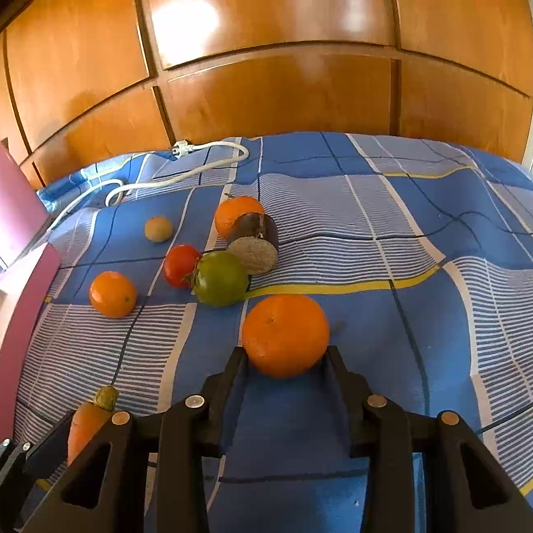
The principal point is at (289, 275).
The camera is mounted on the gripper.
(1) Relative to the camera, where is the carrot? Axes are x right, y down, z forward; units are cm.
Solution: (-9.6, 6.5, 8.5)
